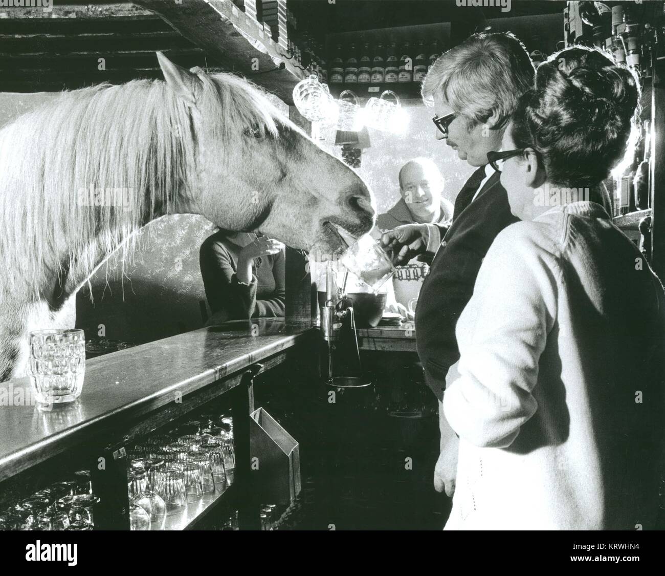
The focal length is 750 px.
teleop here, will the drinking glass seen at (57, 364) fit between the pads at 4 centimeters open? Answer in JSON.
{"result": false}
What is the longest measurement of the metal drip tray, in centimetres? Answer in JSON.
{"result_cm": 13}
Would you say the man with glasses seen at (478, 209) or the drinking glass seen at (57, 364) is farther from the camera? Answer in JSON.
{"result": "man with glasses"}
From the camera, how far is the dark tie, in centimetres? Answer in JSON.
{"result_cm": 174}
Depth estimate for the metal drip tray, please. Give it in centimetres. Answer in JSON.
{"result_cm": 221}
